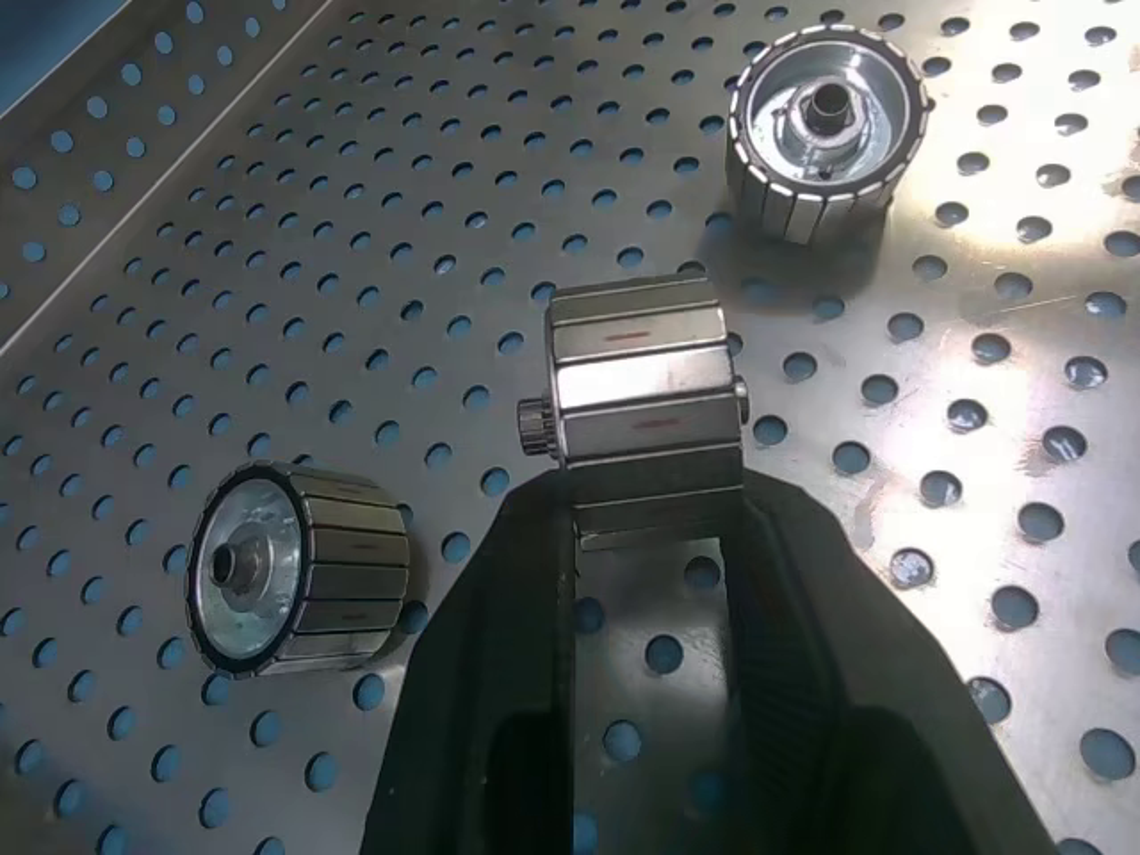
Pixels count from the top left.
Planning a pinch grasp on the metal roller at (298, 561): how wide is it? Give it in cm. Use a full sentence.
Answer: The real-world width of the metal roller at (298, 561) is close to 3.8 centimeters.
